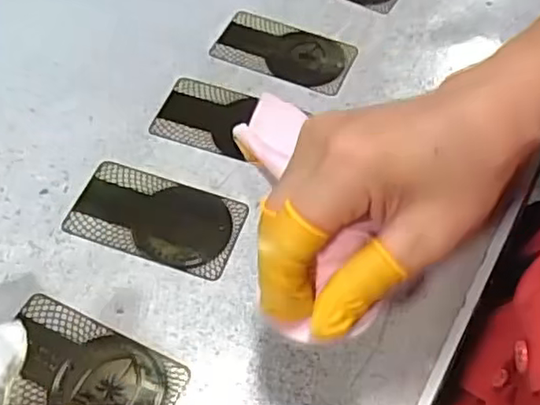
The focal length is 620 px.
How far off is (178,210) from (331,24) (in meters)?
0.179

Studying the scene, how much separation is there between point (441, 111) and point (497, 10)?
0.820 feet

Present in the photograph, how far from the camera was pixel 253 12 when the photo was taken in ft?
1.390

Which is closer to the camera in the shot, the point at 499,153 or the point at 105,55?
the point at 499,153

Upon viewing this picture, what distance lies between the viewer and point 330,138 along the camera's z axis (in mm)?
210

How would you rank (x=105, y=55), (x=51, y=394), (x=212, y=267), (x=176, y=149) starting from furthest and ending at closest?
1. (x=105, y=55)
2. (x=176, y=149)
3. (x=212, y=267)
4. (x=51, y=394)

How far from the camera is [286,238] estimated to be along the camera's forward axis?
208mm

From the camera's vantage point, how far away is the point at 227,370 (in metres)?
0.278

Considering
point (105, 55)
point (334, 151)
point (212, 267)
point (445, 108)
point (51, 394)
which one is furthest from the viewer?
point (105, 55)

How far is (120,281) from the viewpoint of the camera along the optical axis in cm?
30.2

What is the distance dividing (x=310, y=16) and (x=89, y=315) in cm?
25.0

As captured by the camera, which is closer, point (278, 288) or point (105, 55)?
point (278, 288)

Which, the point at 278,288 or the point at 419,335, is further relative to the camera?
the point at 419,335

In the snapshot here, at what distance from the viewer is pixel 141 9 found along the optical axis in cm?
42.2

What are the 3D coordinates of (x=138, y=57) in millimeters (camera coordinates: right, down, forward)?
(-83, -92, 393)

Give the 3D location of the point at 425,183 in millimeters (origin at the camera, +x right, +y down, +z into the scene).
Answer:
(53, -6, 209)

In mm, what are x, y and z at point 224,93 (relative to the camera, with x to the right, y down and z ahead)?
(-28, -66, 377)

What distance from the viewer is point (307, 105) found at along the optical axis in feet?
1.230

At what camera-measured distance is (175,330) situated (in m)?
0.288

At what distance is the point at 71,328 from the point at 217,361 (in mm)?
70

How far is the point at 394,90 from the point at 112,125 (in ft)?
0.567

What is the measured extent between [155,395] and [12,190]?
139mm

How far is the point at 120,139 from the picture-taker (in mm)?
353
